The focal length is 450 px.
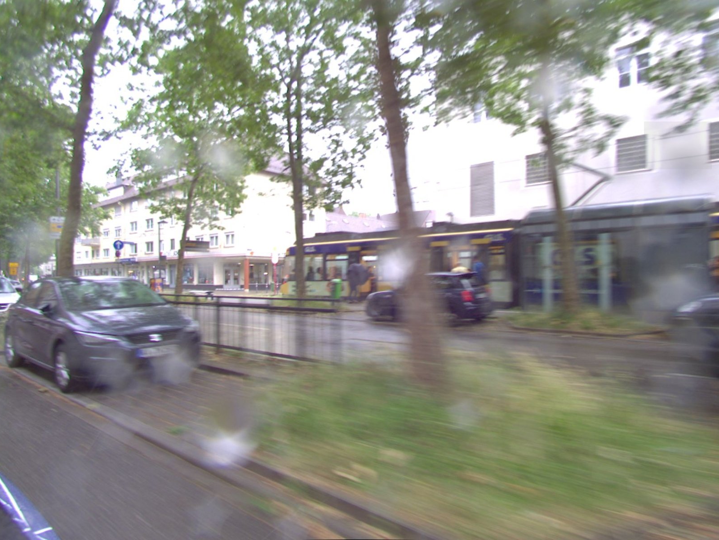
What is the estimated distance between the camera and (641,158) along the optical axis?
19331 mm

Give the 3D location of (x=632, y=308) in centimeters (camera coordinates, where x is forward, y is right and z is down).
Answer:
(1064, 650, 89)

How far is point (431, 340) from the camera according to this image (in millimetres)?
9640

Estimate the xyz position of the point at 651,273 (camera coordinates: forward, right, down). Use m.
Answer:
(10.46, 6.85, 0.09)

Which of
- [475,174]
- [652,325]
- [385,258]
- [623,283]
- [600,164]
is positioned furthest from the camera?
[475,174]

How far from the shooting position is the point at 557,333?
1006cm

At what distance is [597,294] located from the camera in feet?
42.8

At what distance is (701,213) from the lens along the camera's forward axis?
9.85 m

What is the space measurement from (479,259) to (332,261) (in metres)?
10.8

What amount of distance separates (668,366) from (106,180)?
2252 cm

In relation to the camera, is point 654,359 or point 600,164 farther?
point 600,164

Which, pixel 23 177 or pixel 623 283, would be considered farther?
pixel 23 177

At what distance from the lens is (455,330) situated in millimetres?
11566

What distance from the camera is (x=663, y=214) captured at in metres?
10.3

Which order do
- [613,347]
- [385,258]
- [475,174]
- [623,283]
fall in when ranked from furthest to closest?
[475,174] → [385,258] → [623,283] → [613,347]

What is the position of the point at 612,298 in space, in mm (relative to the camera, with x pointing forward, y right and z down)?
(12832, 7266, 784)

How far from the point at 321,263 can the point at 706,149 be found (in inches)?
647

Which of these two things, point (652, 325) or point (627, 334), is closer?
point (627, 334)

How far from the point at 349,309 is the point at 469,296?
5.83 meters

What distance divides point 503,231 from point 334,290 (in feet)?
26.3

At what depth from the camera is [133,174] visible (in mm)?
21381

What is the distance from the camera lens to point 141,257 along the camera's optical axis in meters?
56.4

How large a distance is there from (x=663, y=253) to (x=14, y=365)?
13013 millimetres
